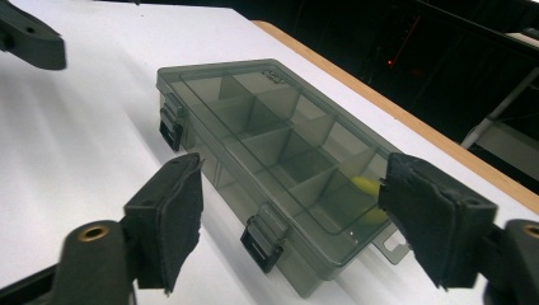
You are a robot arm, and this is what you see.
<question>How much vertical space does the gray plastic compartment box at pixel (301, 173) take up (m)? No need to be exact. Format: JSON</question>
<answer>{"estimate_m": 0.05}</answer>
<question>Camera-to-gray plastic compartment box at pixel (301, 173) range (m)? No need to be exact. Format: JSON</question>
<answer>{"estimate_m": 0.22}</answer>
